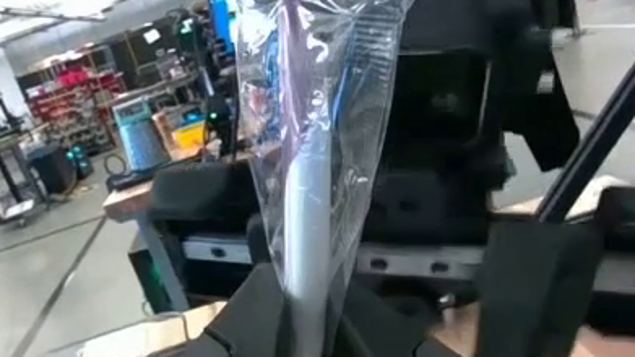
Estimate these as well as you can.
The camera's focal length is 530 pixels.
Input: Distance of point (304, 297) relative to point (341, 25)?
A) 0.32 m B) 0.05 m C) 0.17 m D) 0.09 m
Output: B
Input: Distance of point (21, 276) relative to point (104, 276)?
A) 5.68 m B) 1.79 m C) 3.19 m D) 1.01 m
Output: D
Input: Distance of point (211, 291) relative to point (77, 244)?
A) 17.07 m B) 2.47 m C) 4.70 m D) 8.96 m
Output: C
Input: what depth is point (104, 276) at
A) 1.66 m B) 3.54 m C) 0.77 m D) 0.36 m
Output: B
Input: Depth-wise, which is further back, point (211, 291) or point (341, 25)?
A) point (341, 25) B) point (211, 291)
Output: B
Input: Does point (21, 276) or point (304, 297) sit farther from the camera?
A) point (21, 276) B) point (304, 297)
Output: A
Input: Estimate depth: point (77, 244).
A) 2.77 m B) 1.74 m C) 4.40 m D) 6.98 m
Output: C
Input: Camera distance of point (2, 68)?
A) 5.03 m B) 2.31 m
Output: A
